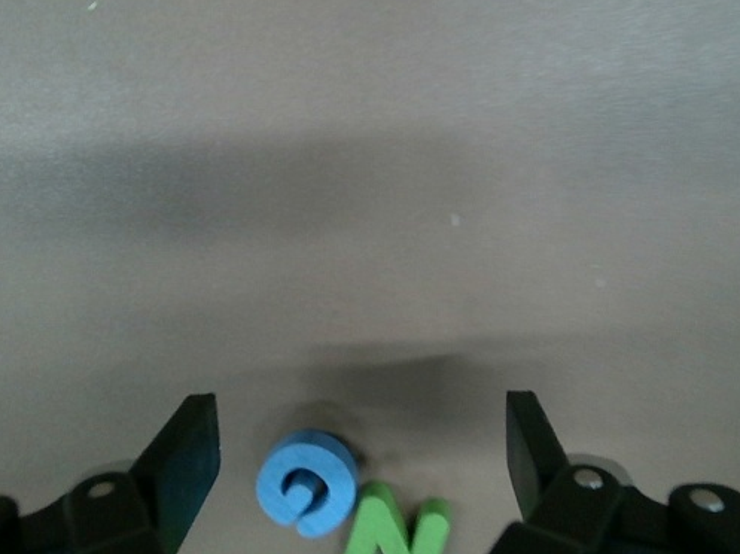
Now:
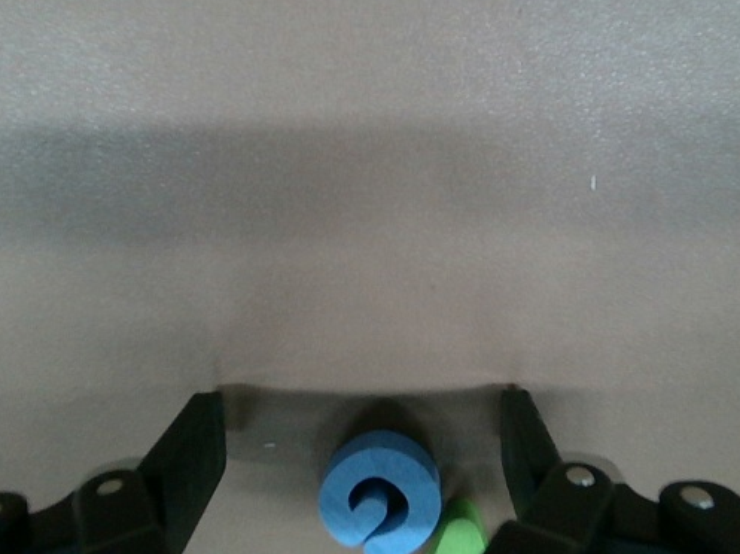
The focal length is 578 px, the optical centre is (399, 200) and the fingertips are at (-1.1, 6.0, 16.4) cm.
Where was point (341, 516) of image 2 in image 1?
[275, 499]
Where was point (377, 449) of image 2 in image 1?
[300, 445]
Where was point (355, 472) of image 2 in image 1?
[285, 464]
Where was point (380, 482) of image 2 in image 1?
[306, 472]
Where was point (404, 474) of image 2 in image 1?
[324, 465]
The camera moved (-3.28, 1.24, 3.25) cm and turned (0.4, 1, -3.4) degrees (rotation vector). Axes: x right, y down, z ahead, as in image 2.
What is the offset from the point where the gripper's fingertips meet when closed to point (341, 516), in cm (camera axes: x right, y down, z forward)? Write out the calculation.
Match in image 1: (275, 499)
Lens distortion: small
With the camera's turn undone = (275, 499) rotated by (-0.4, -1, 3.4) degrees = (246, 497)
Disparity in x = 246 - 341 = -95 px
Pixels from centre = 246 - 399 = -153 px
Depth = (focal length * move right - pixels from centre * move ahead) / disparity = (578 * (-3.28) - (-153) * 3.25) / (-95) = (-1895.84 - (-497.25)) / (-95) = -1398.59 / (-95) = 14.7 cm
Right of the camera = (x - centre x) * depth / focal length = (341 - 399) * 14.7 / 578 = -1.5 cm
Down from the camera = (y - centre y) * depth / focal length = (516 - 200) * 14.7 / 578 = 8.0 cm
From the fingertips = (right, down, depth) - fingertips = (-1.5, 8.0, 14.7) - (-1.1, 6.0, 16.4) = (-0.4, 2.0, -1.7) cm
Between the fingers? no
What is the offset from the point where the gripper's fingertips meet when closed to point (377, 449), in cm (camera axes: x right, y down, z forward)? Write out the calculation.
Match in image 1: (300, 445)
Lens distortion: small
With the camera's turn undone = (300, 445) rotated by (-0.4, -1, 3.4) degrees = (275, 444)
Disparity in x = 275 - 377 = -102 px
Pixels from centre = 275 - 399 = -124 px
Depth = (focal length * move right - pixels from centre * move ahead) / disparity = (578 * (-3.28) - (-124) * 3.25) / (-102) = (-1895.84 - (-403)) / (-102) = -1492.84 / (-102) = 14.6 cm
Right of the camera = (x - centre x) * depth / focal length = (377 - 399) * 14.6 / 578 = -0.6 cm
Down from the camera = (y - centre y) * depth / focal length = (449 - 200) * 14.6 / 578 = 6.3 cm
From the fingertips = (right, down, depth) - fingertips = (-0.6, 6.3, 14.6) - (-1.1, 6.0, 16.4) = (0.5, 0.3, -1.8) cm
Between the fingers? yes
